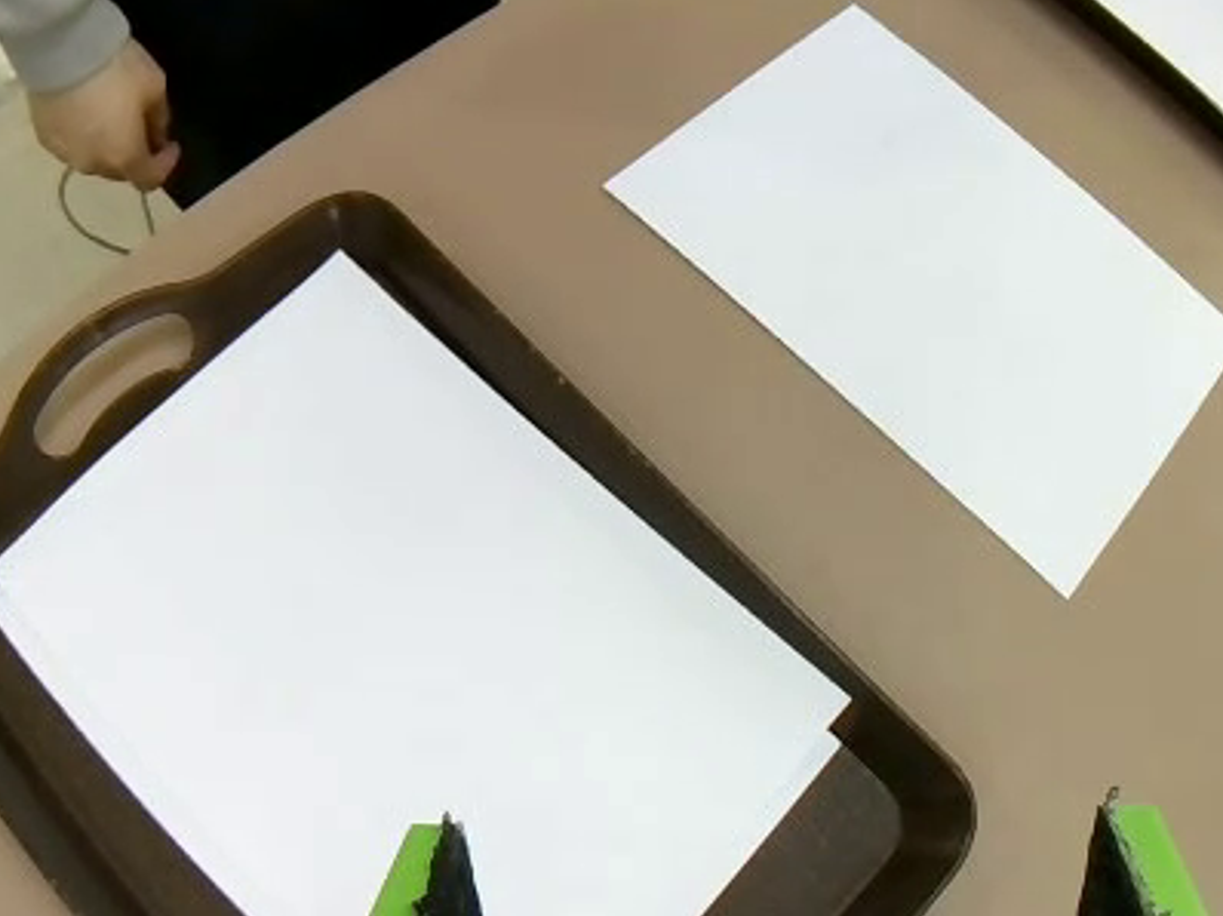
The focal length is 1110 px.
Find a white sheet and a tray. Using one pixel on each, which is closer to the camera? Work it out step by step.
White sheet: pixel (868, 210), depth ≈ 55.3 cm
Tray: pixel (849, 871), depth ≈ 43.0 cm
Comparison: 43.0 < 55.3
Answer: tray
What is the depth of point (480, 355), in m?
0.461
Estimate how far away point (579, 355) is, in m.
0.487
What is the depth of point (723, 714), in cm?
44.0
